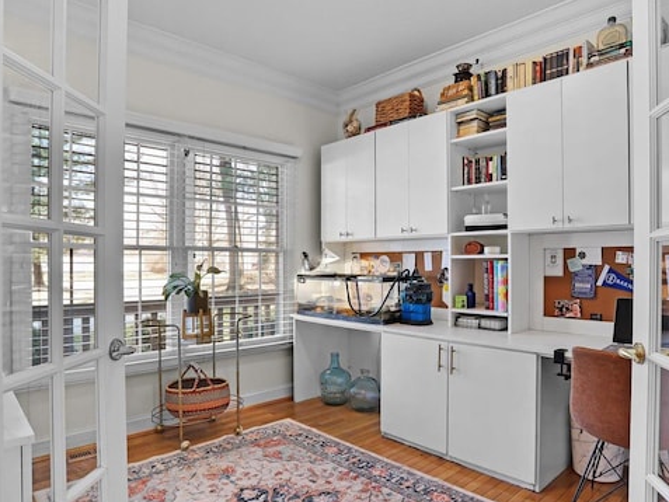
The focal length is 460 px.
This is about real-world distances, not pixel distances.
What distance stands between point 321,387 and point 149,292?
152 cm

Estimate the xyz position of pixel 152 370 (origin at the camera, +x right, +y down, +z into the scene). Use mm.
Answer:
(-1237, 818, 3188)

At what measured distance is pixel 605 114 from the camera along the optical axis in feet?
7.63

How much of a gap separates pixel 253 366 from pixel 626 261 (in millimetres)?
2716

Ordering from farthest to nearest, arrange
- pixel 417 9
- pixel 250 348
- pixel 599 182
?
pixel 250 348 > pixel 417 9 > pixel 599 182

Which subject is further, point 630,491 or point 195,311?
point 195,311

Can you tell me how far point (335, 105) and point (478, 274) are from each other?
2.09 meters

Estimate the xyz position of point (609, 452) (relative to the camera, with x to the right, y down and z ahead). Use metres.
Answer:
(1.46, 1.07, 2.36)

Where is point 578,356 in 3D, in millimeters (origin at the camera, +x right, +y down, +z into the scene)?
(1036, 449, 1905)

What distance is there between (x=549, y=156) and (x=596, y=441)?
5.11 ft

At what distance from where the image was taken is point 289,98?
3.93 meters

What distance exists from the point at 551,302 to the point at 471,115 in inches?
50.7

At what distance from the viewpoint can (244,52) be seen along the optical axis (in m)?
3.45

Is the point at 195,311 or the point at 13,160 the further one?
the point at 195,311

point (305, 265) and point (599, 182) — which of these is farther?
point (305, 265)

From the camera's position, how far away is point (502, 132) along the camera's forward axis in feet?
9.18

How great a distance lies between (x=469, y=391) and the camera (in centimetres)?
252

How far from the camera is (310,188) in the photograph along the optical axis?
160 inches

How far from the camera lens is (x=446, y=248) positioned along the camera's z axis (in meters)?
3.35

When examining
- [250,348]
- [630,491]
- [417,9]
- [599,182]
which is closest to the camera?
[630,491]

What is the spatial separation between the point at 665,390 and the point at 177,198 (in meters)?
3.04

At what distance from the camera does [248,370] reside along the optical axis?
3.69 m

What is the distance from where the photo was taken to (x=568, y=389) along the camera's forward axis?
2.53 meters
